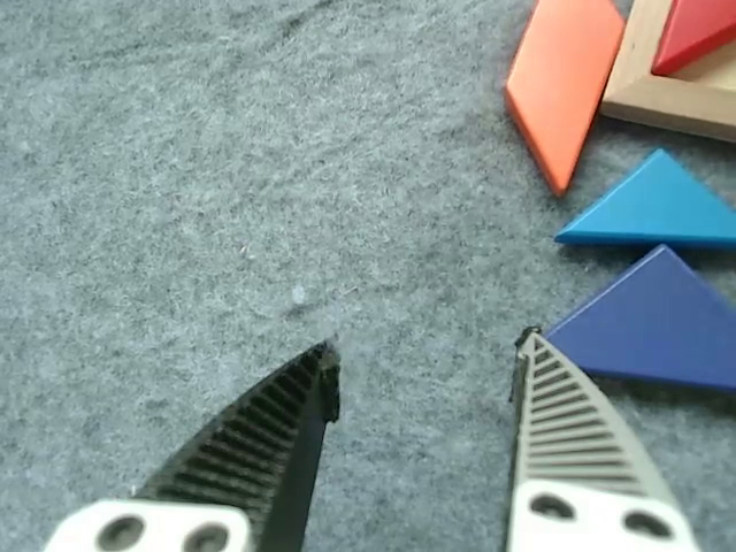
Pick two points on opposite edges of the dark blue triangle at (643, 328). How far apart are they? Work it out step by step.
Physical span ~ 3.1 cm
Edge pixels: (638, 376), (653, 250)
Span in the image = sqrt((653 - 638)**2 + (376 - 250)**2) = 127 px
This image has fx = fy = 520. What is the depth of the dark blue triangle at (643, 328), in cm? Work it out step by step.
Distance from the camera = focal length * physical span / span in the image = 520 * 3.1 / 127 = 12.7 cm
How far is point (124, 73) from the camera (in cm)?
19.3
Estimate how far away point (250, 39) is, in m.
0.181
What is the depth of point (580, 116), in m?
0.139
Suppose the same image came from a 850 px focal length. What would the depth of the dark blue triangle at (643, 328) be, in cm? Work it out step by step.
Distance from the camera = focal length * physical span / span in the image = 850 * 3.1 / 127 = 20.7 cm
